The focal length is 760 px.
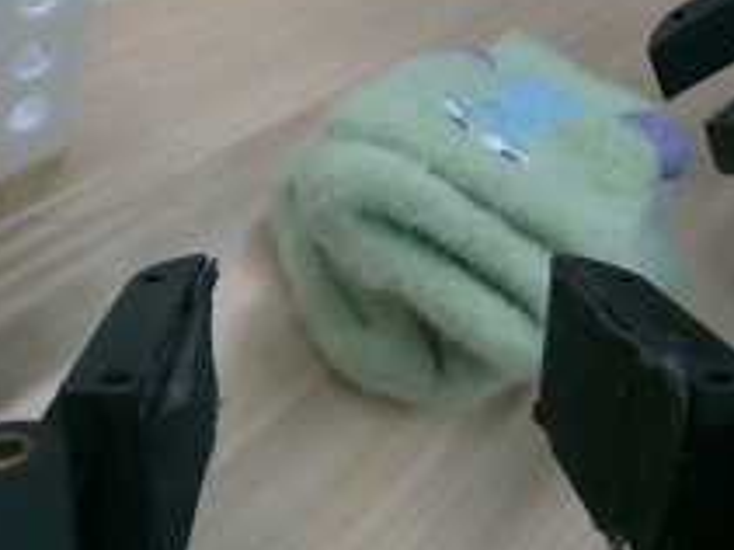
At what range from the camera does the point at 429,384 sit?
6.27 inches

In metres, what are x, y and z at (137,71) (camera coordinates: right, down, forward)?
(-0.059, -0.052, 0.189)

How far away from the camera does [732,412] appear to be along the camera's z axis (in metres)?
0.064

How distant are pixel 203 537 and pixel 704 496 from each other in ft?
0.309

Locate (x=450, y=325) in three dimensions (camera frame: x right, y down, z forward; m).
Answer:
(0.015, 0.009, 0.137)

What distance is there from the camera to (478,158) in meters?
0.132

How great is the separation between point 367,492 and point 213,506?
0.103ft

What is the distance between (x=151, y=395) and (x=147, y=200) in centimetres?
10.3

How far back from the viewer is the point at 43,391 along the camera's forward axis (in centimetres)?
13.7

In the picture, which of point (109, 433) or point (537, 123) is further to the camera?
point (537, 123)

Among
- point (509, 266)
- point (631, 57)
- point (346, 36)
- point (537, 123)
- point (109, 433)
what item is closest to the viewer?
point (109, 433)

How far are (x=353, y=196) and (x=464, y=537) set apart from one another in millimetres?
74

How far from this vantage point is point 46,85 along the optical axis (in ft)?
0.457

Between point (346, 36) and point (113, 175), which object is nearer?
point (113, 175)

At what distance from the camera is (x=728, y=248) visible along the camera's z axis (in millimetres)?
245

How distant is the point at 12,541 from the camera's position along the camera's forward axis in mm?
58

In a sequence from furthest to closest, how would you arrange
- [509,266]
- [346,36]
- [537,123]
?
1. [346,36]
2. [537,123]
3. [509,266]

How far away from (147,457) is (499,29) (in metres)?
0.227

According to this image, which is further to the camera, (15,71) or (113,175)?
(113,175)

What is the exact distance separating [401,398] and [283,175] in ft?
0.182

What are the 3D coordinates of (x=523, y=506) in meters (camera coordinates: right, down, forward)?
(0.033, 0.050, 0.165)

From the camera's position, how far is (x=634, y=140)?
0.540 ft

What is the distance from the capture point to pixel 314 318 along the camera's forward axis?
162 millimetres
